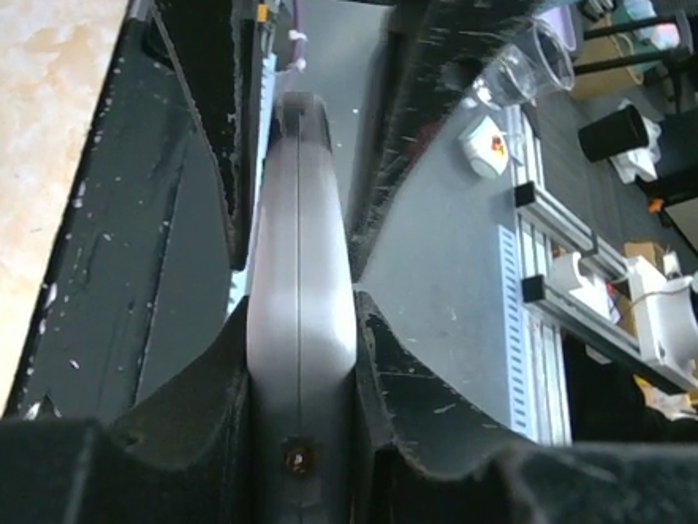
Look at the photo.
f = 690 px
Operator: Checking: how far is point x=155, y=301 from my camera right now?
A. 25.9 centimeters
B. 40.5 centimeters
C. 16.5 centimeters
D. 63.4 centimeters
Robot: B
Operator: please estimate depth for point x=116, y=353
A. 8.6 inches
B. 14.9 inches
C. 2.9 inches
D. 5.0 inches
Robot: B
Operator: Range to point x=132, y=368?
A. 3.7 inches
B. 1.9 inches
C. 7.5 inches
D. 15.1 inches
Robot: D
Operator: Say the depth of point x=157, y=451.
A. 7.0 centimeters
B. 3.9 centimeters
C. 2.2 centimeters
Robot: A
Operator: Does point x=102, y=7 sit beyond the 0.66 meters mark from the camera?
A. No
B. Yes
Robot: A
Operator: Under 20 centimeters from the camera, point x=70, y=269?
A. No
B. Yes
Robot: A
